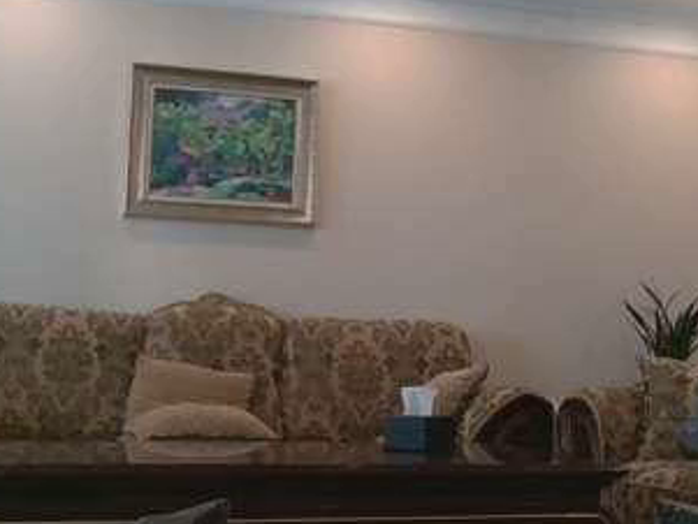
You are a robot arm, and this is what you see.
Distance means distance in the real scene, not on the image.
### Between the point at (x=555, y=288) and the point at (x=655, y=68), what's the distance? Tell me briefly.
Roughly 1.23 meters in a straight line.

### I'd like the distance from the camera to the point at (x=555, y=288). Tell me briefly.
4.10 meters, roughly.

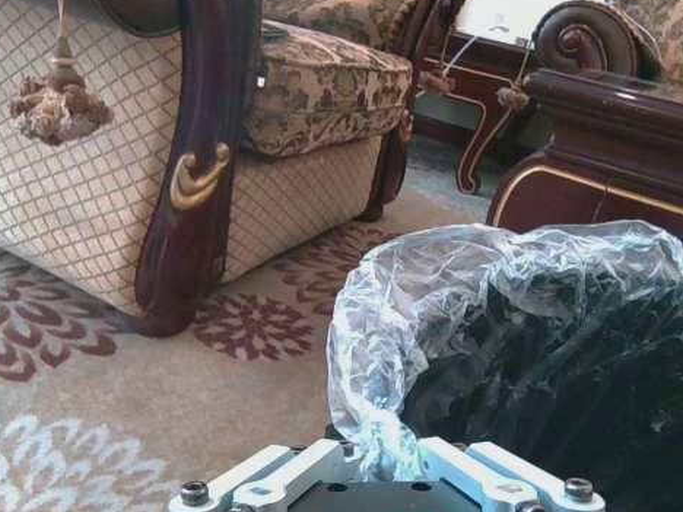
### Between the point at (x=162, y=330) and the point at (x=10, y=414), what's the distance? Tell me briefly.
Roughly 0.26 meters in a straight line.

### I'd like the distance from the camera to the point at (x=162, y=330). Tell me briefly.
0.92 meters, roughly.

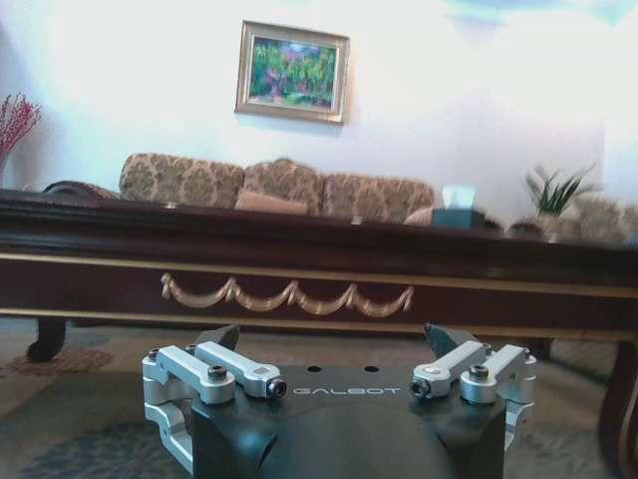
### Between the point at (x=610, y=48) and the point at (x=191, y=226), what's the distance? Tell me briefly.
Roughly 4.01 meters in a straight line.

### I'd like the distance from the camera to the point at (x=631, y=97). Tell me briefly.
2.99 meters, roughly.

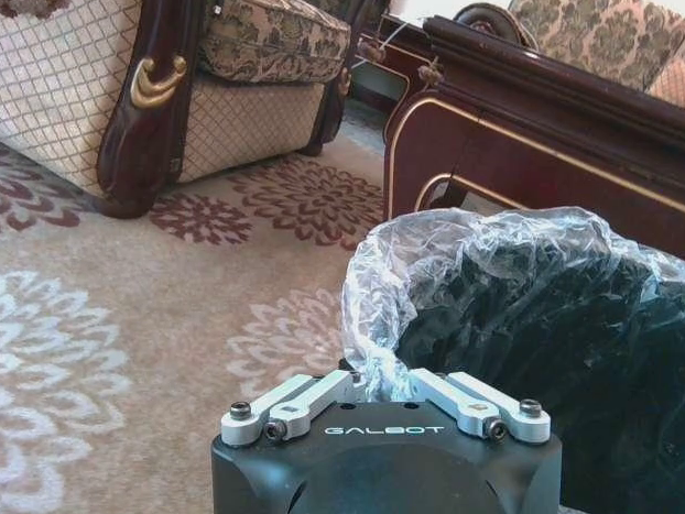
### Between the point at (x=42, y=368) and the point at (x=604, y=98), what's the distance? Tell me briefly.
Roughly 0.78 meters in a straight line.

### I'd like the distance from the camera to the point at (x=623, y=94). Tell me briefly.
0.54 meters, roughly.

